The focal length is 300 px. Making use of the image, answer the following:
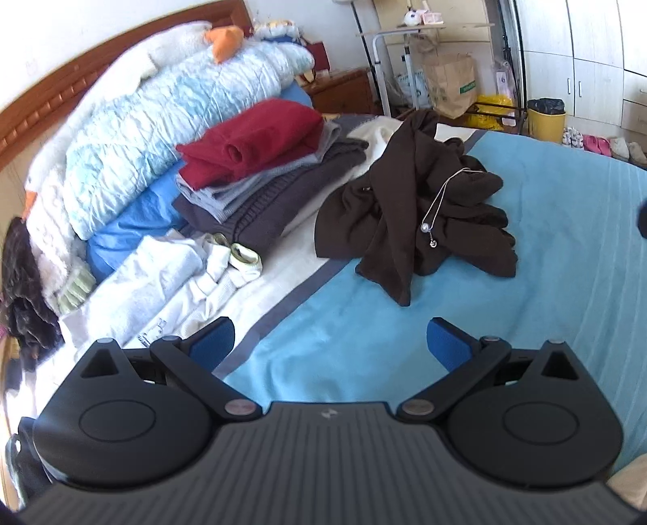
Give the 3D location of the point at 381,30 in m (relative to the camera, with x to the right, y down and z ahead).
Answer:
(0.244, -1.002, 1.096)

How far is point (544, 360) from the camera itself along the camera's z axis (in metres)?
0.069

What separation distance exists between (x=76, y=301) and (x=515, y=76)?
2.223 meters

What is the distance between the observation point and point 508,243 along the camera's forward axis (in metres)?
0.322

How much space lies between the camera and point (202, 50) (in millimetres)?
732

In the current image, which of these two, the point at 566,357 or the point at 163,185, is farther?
the point at 163,185

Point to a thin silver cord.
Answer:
(439, 202)

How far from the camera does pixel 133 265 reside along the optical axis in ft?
1.453

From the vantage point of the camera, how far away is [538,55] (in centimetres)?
113.6

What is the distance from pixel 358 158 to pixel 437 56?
1.381 metres

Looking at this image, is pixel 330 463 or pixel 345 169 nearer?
pixel 330 463

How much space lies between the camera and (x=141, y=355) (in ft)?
0.272

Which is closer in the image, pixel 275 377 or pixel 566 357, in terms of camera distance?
pixel 566 357

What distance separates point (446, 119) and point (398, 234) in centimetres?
151.2

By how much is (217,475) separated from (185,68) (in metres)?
0.815

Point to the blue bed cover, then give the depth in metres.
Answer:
(546, 283), 0.289 metres

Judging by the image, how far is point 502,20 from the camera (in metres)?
1.160

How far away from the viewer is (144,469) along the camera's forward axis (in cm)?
3.7

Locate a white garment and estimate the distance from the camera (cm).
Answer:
(162, 283), 37.8 cm

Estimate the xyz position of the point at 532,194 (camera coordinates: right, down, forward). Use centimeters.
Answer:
(34.1, -9.4, 41.7)

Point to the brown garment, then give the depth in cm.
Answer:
(413, 210), 37.5 cm
